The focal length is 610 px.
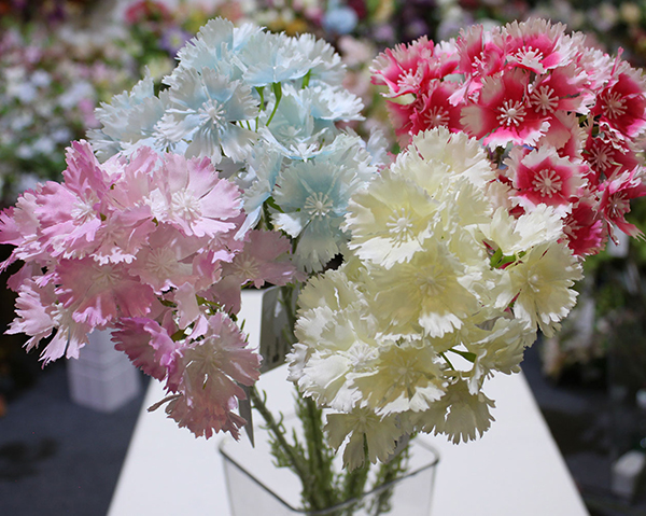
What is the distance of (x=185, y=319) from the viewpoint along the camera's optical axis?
0.33 m

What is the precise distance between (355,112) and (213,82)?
11 centimetres

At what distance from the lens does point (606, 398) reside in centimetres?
200

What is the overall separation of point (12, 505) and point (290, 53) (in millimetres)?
1542

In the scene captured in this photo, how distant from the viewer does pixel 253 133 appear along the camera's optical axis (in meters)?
0.39

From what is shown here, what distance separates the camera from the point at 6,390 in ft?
6.57

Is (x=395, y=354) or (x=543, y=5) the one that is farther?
(x=543, y=5)

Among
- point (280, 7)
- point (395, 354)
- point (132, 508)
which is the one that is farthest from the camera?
point (280, 7)

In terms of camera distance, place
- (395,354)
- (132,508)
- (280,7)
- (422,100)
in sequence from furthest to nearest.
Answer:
(280,7) → (132,508) → (422,100) → (395,354)

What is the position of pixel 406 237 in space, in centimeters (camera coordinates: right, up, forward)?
(4, 1, 32)

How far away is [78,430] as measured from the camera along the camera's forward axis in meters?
1.81

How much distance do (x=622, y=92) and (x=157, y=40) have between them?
2090 millimetres

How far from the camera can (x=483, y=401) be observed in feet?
1.13

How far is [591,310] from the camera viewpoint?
1858mm

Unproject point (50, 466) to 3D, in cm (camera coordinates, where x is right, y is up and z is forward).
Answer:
(-75, -58, 167)

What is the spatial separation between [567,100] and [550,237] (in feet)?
0.31

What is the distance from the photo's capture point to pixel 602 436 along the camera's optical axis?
5.96ft

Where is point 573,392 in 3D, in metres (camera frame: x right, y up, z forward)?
(0.84, -0.45, 2.04)

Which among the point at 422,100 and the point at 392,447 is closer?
the point at 392,447

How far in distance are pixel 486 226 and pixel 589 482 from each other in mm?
1537

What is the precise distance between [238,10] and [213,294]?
208 cm

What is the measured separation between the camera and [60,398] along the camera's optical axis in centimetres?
197

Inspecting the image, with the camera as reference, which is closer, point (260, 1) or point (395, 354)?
point (395, 354)
